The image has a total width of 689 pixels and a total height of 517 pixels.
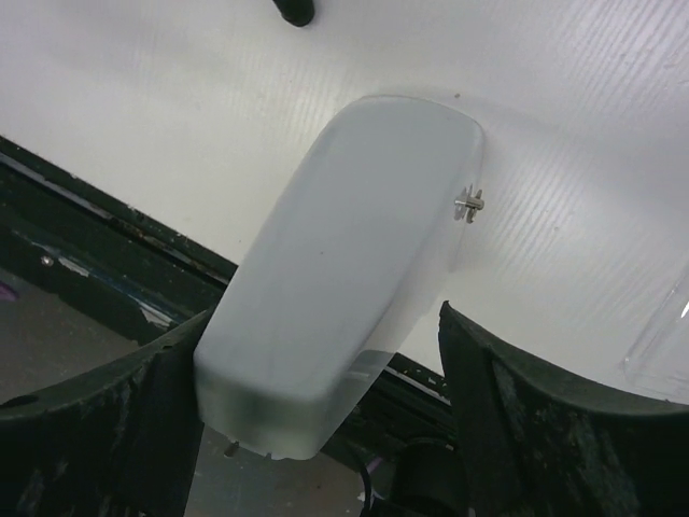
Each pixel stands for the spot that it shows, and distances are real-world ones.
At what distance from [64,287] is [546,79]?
47.0cm

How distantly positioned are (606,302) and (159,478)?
273 millimetres

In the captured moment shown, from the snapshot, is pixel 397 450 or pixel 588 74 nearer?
pixel 588 74

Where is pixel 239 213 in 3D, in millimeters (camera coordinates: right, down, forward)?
(-83, -36, 327)

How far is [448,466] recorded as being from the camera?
33.6 centimetres

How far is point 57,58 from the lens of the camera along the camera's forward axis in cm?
31.4

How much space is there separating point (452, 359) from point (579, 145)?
0.17 meters

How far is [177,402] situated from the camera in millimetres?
110

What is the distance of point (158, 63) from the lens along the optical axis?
290 mm

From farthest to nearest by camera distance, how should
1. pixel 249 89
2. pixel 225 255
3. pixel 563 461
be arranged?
pixel 225 255 → pixel 249 89 → pixel 563 461

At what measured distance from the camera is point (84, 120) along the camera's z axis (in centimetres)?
33.2

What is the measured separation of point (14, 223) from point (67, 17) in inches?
8.79

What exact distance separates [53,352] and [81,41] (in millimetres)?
367

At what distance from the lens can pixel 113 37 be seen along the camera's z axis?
0.958 feet

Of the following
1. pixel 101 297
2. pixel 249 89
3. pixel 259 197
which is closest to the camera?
pixel 249 89

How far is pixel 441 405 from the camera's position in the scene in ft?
1.17

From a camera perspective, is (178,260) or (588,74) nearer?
(588,74)

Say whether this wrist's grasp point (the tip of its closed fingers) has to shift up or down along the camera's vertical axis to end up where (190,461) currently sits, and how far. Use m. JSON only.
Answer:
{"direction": "down", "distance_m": 0.035}

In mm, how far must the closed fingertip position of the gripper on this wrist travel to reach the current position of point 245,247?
207

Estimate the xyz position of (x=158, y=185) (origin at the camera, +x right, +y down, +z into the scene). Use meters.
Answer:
(-0.152, -0.061, 0.339)

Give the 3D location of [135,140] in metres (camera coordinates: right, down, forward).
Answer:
(-0.165, -0.094, 0.326)

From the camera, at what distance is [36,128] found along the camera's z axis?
353mm

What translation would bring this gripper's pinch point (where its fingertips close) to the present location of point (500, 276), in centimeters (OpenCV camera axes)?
(10.9, -0.9, 13.5)

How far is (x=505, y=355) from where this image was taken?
9.8cm

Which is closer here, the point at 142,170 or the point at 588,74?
the point at 588,74

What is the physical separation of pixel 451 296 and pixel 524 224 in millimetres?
72

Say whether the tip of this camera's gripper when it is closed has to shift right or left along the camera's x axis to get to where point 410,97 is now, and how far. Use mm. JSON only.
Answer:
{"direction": "right", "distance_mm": 43}
